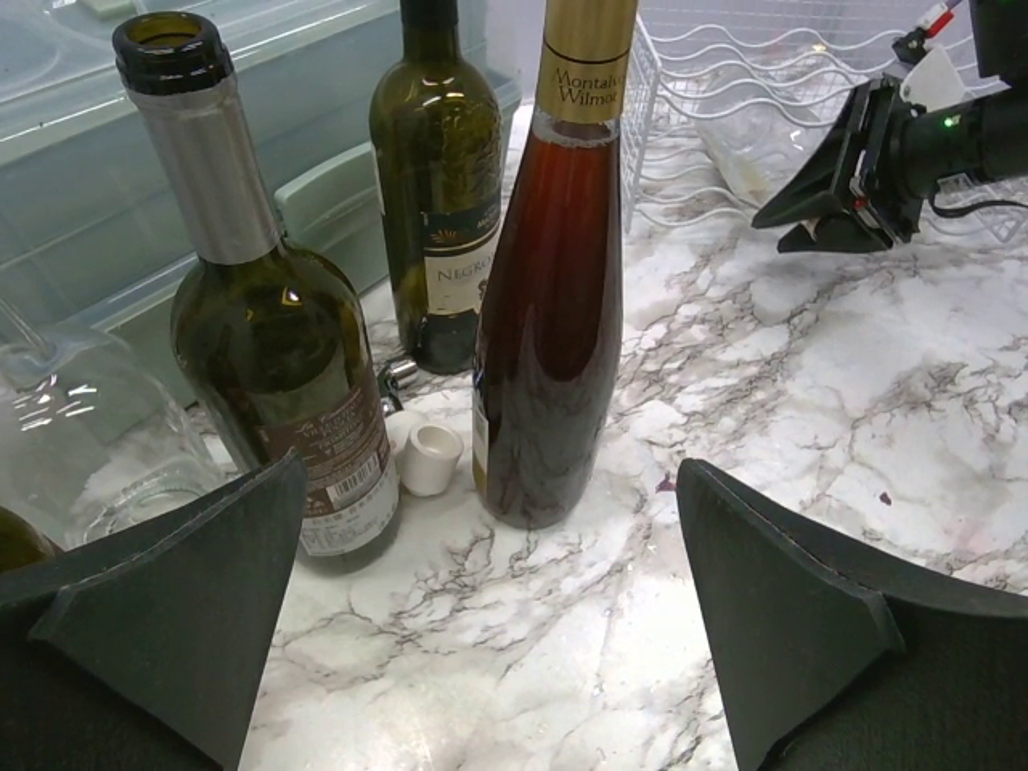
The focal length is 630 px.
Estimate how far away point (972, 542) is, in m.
0.411
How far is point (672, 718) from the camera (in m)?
0.337
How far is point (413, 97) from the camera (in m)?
0.320
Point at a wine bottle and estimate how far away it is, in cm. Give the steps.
Location: (269, 336)
Edge pixels: (172, 331), (316, 255)
Size in pixels = √((316 - 172)² + (331 - 255)²) = 163 px
Actual size ≈ 6.1 cm
Distance from the camera = focal length · actual size / size in pixels = 630 · 6.1 / 163 = 23.6 cm
